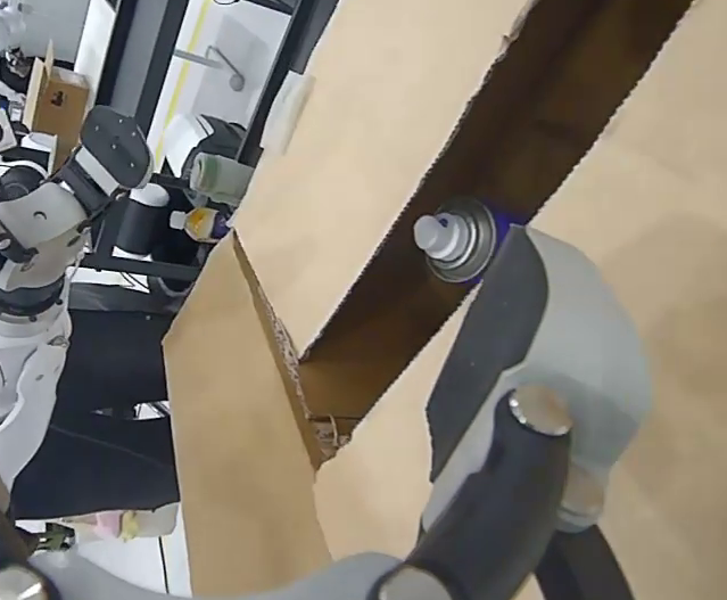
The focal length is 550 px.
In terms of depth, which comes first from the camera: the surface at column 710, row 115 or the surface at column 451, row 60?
The surface at column 710, row 115
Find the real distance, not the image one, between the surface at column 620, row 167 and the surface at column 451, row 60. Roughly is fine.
0.08 m
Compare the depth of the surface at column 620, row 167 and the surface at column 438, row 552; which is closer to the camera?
The surface at column 438, row 552
